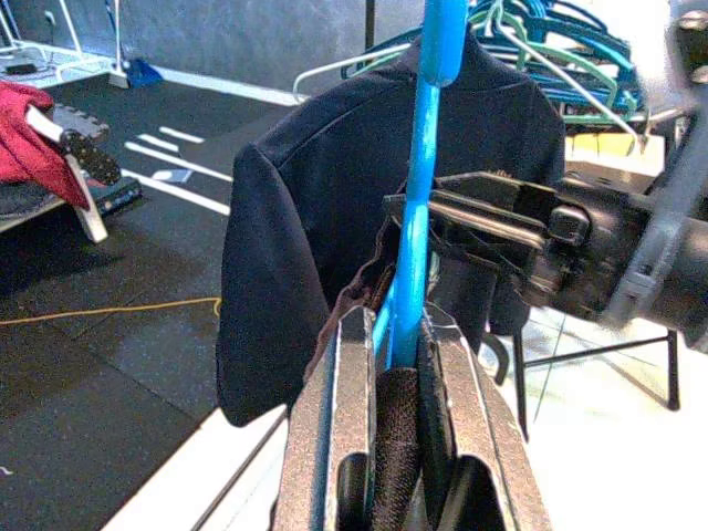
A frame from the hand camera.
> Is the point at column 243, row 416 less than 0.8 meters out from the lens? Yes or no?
yes
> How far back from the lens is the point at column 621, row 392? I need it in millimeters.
Estimated at 1183 millimeters.
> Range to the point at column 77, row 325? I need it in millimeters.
Close to 1187 millimeters.
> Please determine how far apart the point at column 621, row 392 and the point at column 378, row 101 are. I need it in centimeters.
approx 115.9 centimeters
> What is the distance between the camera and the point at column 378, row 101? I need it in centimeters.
Depth: 38.3 centimeters.
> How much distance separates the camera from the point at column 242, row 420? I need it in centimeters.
45.3 centimeters.
